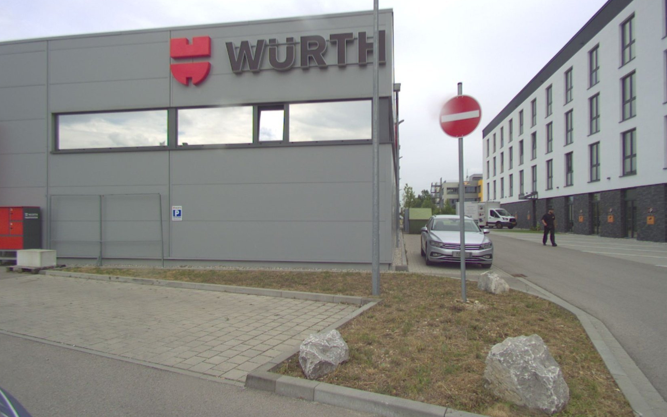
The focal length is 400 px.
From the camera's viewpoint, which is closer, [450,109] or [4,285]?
[450,109]

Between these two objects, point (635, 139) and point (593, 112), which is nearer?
point (635, 139)

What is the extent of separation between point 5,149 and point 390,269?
1210cm

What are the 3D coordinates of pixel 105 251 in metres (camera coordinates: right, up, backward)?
(-6.63, -1.21, -11.60)

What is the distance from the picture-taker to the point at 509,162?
48280mm

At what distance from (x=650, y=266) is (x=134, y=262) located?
14.4 meters

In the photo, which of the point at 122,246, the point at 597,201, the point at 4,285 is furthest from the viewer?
the point at 597,201

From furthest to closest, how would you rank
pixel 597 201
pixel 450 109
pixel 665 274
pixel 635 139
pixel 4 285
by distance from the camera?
pixel 597 201
pixel 635 139
pixel 665 274
pixel 4 285
pixel 450 109

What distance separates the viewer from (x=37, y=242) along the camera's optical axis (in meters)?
11.7

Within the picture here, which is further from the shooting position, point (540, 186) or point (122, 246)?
point (540, 186)

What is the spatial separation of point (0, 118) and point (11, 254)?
406 cm

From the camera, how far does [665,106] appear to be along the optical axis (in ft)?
65.2

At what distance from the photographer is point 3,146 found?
1225cm

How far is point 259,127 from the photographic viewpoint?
11.1 metres

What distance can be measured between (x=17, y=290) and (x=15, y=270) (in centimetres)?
375

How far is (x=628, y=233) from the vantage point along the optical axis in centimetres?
2372

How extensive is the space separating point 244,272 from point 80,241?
5733mm

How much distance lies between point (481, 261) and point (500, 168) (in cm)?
4565

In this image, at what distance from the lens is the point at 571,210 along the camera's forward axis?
102 feet

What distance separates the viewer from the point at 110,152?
11.6 metres

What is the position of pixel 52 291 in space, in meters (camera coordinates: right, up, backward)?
(-5.46, -1.57, -7.75)

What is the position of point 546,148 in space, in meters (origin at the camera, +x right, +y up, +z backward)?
(19.06, 5.24, -36.12)

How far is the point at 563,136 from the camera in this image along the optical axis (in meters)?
32.1
